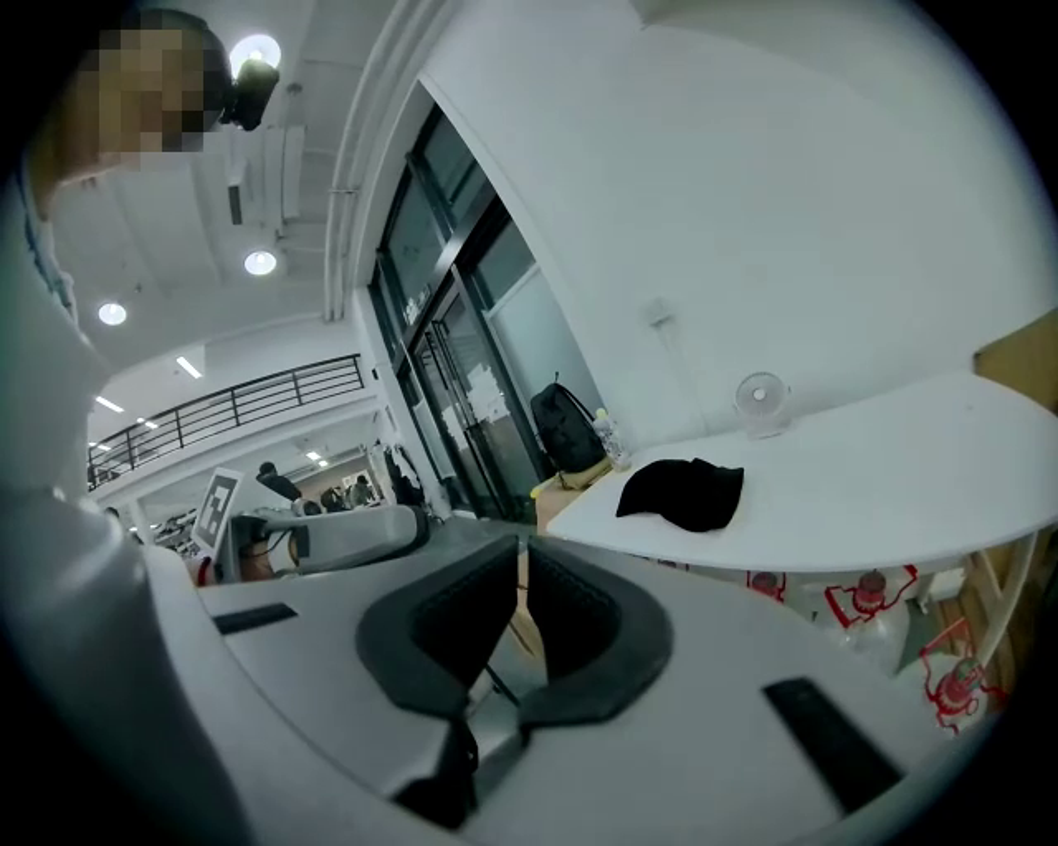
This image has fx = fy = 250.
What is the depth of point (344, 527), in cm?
11.8
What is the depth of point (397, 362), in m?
3.656
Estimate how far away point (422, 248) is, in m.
2.641
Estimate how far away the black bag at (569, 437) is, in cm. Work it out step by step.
Physical size ~ 40.8 cm
Opposite edges: (550, 385), (582, 470)
Size in pixels = sqrt((582 - 550)**2 + (470 - 385)**2) = 91 px
Depth = focal length * physical size / size in pixels = 250 * 40.8 / 91 = 112.1 cm
